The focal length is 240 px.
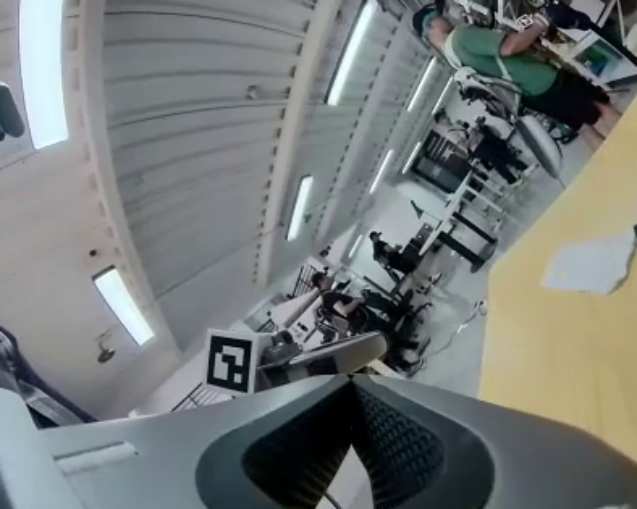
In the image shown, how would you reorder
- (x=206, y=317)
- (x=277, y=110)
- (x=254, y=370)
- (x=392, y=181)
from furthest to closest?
1. (x=392, y=181)
2. (x=206, y=317)
3. (x=277, y=110)
4. (x=254, y=370)

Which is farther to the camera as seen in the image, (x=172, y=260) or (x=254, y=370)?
(x=172, y=260)

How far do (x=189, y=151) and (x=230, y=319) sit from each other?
10.545 ft

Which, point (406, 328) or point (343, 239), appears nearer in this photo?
point (406, 328)

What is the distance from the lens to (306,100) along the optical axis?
246.7 centimetres

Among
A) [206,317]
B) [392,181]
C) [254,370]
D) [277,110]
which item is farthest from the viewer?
[392,181]

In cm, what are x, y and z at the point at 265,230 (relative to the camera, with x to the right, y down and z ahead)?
(-82.4, -37.5, 381.8)

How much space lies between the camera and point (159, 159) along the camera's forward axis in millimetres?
1835

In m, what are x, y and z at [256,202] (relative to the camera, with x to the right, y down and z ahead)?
(-0.864, -0.706, 3.329)

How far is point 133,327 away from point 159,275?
0.709 m

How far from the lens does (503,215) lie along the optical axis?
2.928 m

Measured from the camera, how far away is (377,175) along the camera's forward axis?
14.741 feet

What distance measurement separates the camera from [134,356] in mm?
2780

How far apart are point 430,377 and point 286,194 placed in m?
2.930

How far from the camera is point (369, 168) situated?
4498 millimetres

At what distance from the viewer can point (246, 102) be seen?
2.135m

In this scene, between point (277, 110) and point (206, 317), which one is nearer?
point (277, 110)

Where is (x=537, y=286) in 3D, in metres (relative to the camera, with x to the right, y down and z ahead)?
(0.368, 0.057, 0.316)

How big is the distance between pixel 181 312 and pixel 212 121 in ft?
8.655

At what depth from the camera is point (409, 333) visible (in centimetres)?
383.7

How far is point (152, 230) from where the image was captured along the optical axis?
2.220m

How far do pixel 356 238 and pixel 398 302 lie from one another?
1.439 meters

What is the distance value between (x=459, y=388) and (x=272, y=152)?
10.365 feet
